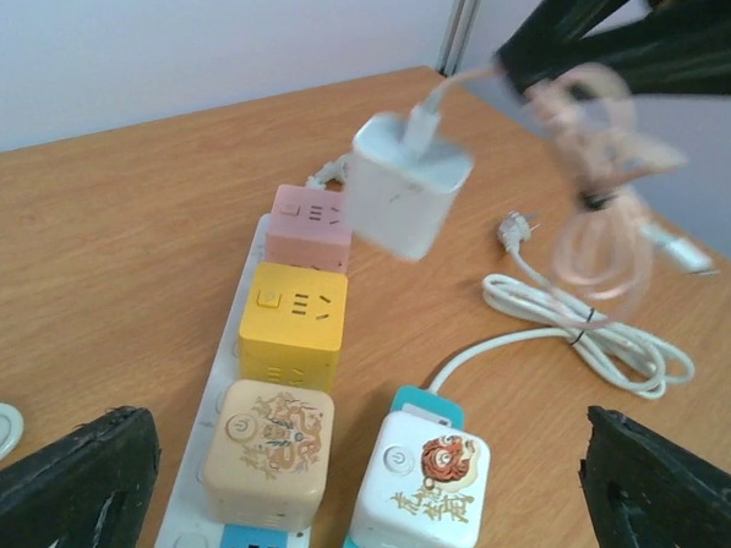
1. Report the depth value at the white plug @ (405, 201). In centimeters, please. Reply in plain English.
Measured from the camera, the white plug @ (405, 201) is 19.0 cm away.
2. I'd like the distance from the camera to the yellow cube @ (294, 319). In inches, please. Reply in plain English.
The z-distance from the camera to the yellow cube @ (294, 319) is 11.0 in.
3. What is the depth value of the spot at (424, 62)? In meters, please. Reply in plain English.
The estimated depth of the spot at (424, 62) from the camera is 0.789 m.
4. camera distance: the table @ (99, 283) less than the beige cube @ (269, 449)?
no
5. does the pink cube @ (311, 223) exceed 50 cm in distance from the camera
no
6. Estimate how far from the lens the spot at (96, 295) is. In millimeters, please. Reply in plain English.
The spot at (96, 295) sits 374 mm from the camera.
